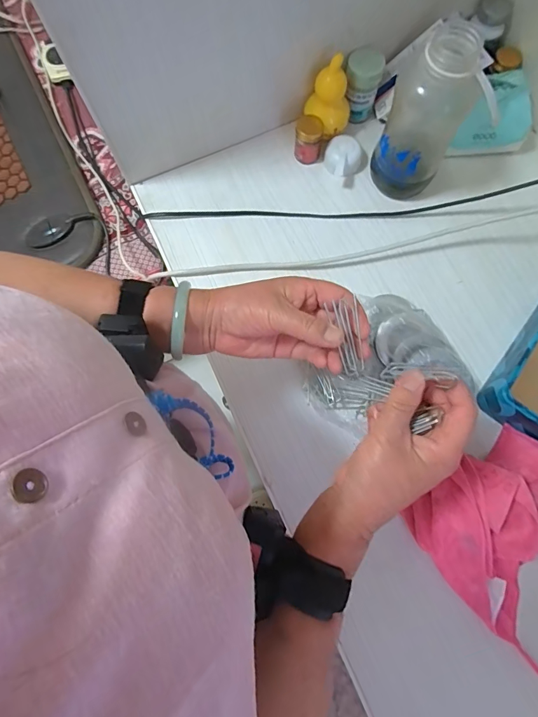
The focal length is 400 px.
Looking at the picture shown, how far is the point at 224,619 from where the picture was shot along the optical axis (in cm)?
17.2

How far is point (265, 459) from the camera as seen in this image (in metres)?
0.507

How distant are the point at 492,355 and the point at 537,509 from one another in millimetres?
190

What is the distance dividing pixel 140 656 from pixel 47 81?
4.191ft

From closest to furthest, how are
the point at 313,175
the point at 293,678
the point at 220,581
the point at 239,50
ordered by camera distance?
the point at 220,581
the point at 293,678
the point at 239,50
the point at 313,175

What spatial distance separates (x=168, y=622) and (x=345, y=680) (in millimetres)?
813

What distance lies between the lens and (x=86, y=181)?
3.131ft

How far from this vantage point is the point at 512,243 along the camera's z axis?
0.558m

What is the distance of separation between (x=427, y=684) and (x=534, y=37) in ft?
2.791

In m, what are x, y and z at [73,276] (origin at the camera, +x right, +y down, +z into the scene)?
(-0.159, -0.066, 0.325)

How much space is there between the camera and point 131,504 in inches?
6.62

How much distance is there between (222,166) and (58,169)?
1.915ft

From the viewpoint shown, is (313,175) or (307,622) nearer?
(307,622)

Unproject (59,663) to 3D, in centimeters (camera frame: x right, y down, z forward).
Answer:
(-6.5, 9.5, 12.5)

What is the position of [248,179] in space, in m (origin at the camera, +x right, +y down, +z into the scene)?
(-0.029, -0.263, 0.588)

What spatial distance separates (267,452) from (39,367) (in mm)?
372

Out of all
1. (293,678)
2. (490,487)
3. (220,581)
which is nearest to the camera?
(220,581)

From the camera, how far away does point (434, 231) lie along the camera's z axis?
559mm

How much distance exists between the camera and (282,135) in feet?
2.032

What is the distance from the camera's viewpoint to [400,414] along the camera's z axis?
0.992ft

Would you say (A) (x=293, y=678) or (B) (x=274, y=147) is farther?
(B) (x=274, y=147)

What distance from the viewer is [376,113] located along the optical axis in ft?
1.979

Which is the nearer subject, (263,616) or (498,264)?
(263,616)
